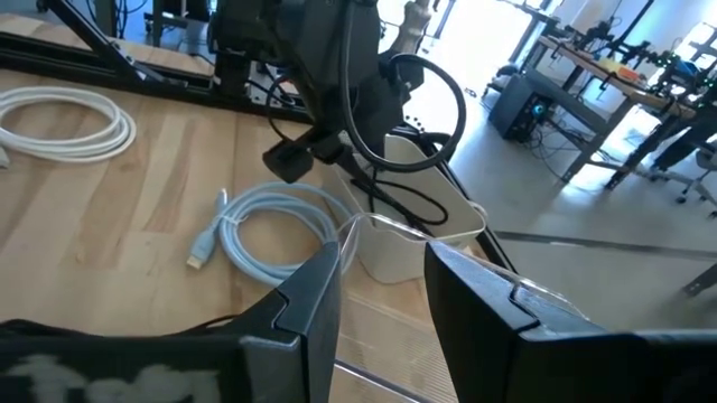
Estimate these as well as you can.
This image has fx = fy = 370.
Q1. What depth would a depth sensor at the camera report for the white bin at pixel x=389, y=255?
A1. 39.3 centimeters

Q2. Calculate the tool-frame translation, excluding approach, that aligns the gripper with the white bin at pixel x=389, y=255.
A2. right 2.4 centimeters, then down 13.9 centimeters

